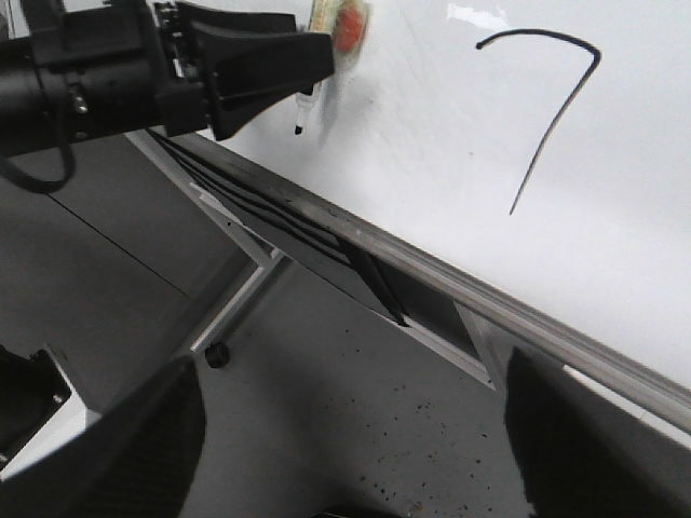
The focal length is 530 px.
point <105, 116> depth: 0.249 m.
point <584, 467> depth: 0.080 m.
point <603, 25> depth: 0.220 m.
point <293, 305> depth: 1.402 m.
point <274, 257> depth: 1.423 m.
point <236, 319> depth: 1.433 m.
